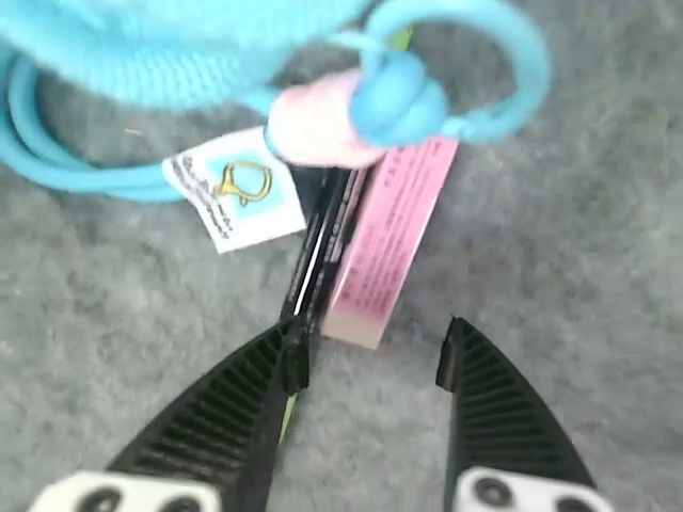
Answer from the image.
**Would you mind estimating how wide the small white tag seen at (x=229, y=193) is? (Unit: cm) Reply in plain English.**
The true width of the small white tag seen at (x=229, y=193) is 2.6 cm.

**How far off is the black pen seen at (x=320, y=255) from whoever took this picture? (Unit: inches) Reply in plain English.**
The black pen seen at (x=320, y=255) lies at roughly 5.0 in from the camera.

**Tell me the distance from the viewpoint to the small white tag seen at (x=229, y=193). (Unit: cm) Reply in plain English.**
The camera is separated from the small white tag seen at (x=229, y=193) by 12.4 cm.

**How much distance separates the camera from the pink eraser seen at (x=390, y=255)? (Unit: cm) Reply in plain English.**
The camera sees the pink eraser seen at (x=390, y=255) at a depth of 12.1 cm.

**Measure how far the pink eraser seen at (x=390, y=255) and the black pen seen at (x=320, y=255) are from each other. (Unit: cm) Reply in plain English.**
distance from the pink eraser seen at (x=390, y=255) to the black pen seen at (x=320, y=255) is roughly 1.9 cm

